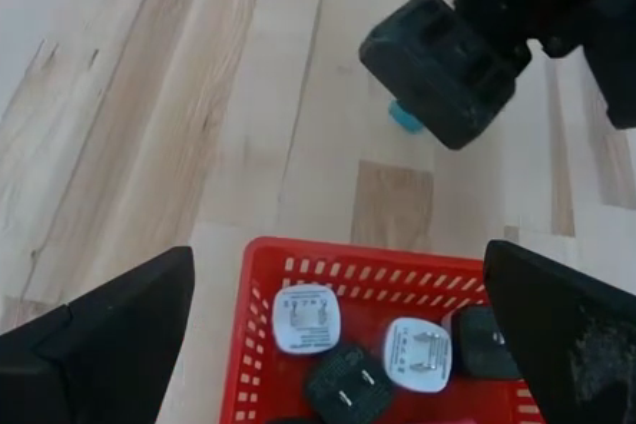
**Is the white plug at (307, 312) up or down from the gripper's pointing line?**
Down.

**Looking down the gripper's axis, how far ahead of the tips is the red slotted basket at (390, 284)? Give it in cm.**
9.3 centimetres.

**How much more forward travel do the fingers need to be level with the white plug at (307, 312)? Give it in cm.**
7.8 centimetres.

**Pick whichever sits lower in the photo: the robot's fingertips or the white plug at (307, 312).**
The white plug at (307, 312).

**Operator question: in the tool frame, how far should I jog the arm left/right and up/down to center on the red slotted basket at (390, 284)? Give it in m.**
Right by 0.031 metres, then down by 0.066 metres.

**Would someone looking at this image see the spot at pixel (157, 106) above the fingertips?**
Yes.

